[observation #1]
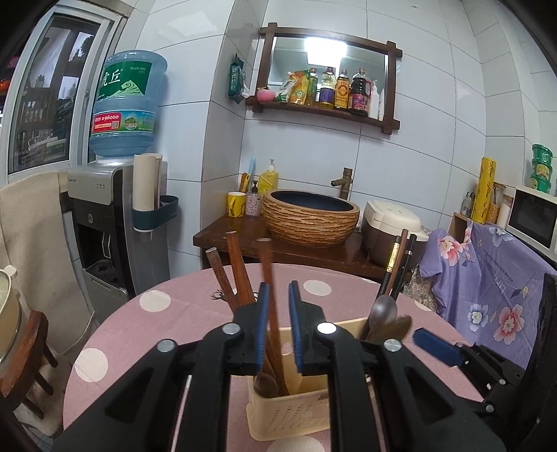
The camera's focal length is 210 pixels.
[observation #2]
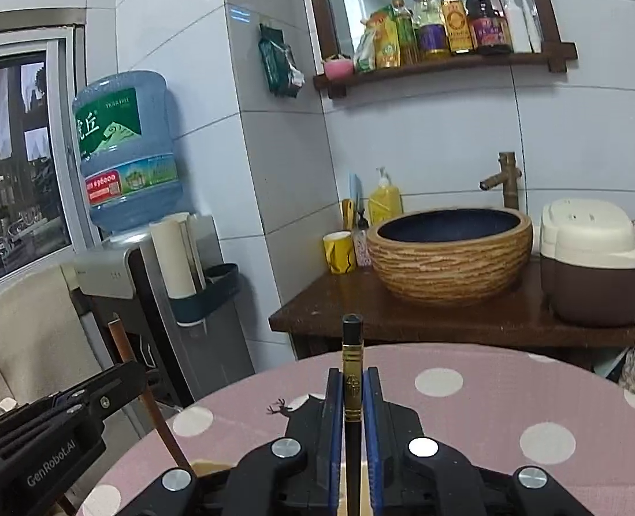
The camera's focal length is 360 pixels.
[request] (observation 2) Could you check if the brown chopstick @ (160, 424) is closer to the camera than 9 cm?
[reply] Nope.
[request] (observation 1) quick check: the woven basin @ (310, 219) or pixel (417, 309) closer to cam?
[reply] Out of the woven basin @ (310, 219) and pixel (417, 309), closest to the camera is pixel (417, 309).
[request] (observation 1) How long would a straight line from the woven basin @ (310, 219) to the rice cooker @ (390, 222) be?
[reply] The direct distance between the woven basin @ (310, 219) and the rice cooker @ (390, 222) works out to 25.4 cm.
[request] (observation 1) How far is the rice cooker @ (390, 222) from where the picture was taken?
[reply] The picture puts the rice cooker @ (390, 222) at a depth of 59.1 cm.
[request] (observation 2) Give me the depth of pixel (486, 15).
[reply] Pixel (486, 15) is at a depth of 66.5 cm.
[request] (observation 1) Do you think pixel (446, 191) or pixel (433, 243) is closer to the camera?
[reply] Weighing pixel (446, 191) against pixel (433, 243) for camera distance, the nearer is pixel (433, 243).
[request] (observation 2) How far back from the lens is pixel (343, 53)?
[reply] Measured from the camera, pixel (343, 53) is 99.1 cm away.
